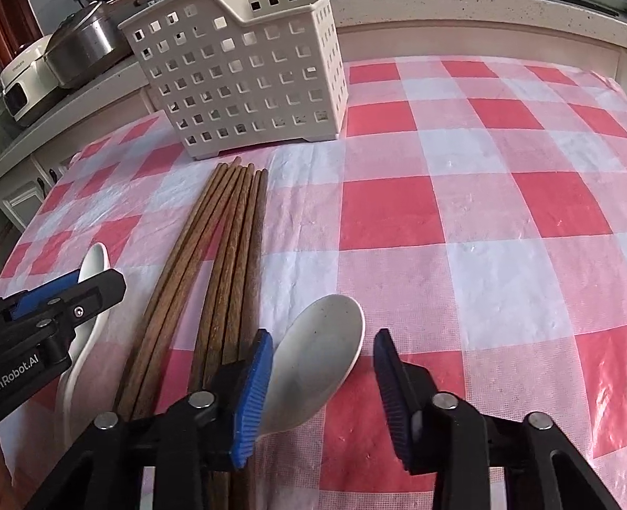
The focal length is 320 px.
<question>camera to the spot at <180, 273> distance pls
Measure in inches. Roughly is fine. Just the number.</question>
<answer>7</answer>
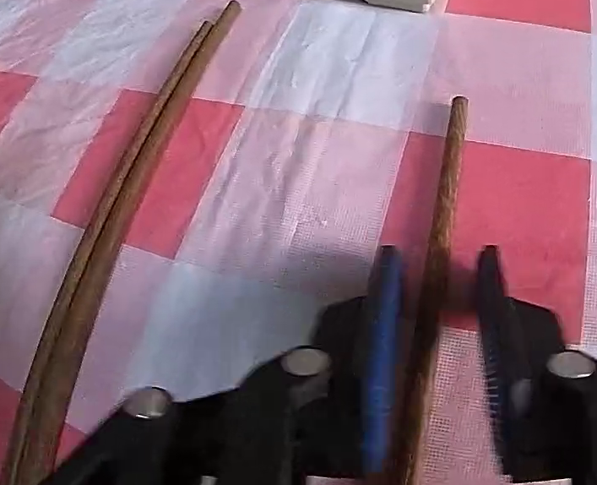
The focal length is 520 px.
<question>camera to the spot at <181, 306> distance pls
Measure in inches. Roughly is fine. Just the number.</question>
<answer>6</answer>
